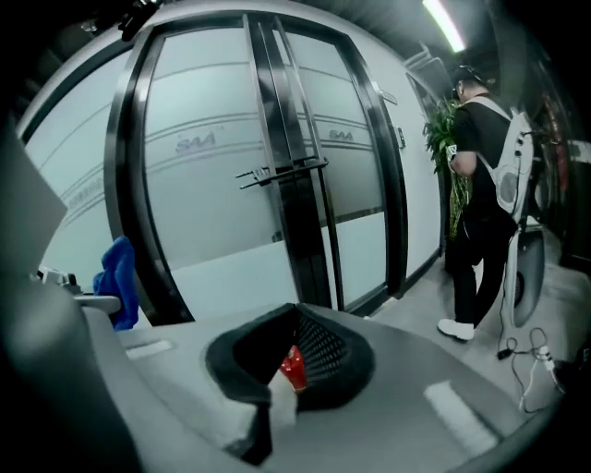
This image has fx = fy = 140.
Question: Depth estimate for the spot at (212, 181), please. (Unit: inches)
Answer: 21.5in

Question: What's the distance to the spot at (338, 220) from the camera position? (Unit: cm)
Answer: 81.6cm

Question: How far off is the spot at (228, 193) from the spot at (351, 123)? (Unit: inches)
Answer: 36.2in

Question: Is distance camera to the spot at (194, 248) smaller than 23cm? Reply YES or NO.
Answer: NO

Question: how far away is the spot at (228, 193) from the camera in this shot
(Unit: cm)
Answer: 58.1cm

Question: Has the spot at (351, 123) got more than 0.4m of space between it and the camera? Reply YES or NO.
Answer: YES

